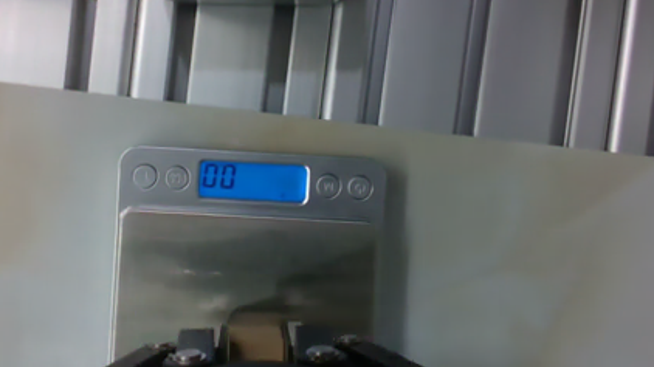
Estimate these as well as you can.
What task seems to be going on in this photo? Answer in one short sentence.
The gripper seems to be working at a digital scale, perhaps to weigh something.
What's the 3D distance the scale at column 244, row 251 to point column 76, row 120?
approx. 8.4 centimeters
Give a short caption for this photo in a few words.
Gripper over a silver digital scale
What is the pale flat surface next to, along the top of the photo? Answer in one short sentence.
The pale surface is next to a grey ridged panel.
